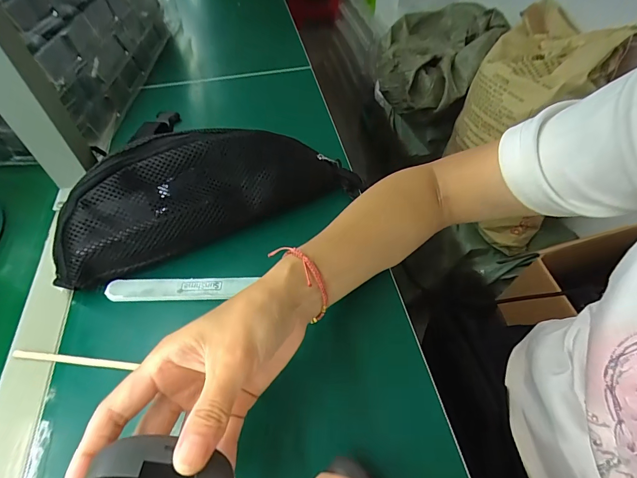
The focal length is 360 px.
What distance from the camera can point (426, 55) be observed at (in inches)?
42.14

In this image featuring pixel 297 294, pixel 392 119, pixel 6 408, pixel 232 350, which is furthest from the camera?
pixel 392 119

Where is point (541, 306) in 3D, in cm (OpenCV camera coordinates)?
(30.6, 9.4, 49.2)

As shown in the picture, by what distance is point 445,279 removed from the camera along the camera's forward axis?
39.83 inches

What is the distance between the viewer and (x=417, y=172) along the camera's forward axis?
0.36 meters

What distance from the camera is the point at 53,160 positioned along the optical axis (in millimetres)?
388

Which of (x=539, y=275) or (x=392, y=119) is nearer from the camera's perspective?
(x=539, y=275)

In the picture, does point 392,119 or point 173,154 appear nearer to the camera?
point 173,154

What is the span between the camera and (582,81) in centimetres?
72.9

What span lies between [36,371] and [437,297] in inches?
35.44

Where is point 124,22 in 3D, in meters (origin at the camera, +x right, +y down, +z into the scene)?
(-0.284, -0.315, 0.522)

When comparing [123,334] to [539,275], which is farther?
[539,275]

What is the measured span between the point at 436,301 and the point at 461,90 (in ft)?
2.01

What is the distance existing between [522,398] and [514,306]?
0.487 feet

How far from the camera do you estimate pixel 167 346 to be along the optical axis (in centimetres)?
21.2

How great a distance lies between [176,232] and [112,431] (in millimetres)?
182

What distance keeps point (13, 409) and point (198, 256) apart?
18.1cm

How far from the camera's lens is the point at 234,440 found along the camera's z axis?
0.22 metres

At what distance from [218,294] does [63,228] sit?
142 mm

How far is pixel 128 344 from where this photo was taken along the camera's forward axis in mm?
316

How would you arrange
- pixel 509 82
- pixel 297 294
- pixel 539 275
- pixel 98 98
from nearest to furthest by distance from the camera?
1. pixel 297 294
2. pixel 98 98
3. pixel 539 275
4. pixel 509 82

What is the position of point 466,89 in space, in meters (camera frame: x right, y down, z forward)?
(0.429, -0.432, 1.037)

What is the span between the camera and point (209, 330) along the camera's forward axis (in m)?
0.22
